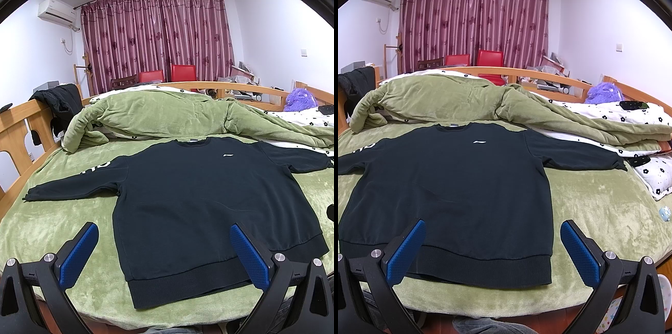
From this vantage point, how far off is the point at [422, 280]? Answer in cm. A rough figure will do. 20 cm from the camera.
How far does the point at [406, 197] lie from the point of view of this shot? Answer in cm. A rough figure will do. Roughly 32 cm from the viewpoint.
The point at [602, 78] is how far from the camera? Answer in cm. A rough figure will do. I'd estimate 113 cm.
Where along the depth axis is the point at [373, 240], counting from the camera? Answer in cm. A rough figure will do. Roughly 22 cm from the viewpoint.
